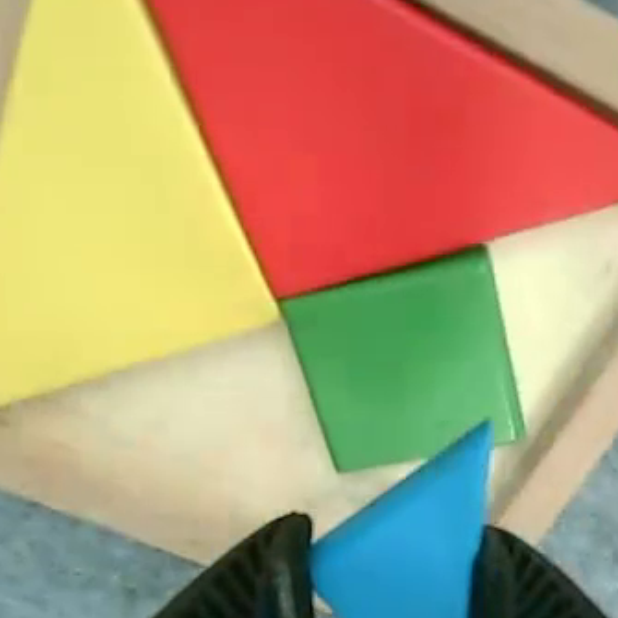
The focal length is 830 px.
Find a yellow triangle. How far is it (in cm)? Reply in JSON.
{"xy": [95, 225], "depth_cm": 13.2}
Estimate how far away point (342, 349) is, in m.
0.14
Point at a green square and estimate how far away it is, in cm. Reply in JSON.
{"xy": [403, 360], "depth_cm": 14.0}
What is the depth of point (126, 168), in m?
0.13
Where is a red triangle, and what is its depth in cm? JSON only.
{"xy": [390, 115], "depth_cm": 12.1}
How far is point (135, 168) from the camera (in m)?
0.13
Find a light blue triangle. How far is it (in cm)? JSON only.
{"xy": [403, 578], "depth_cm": 11.3}
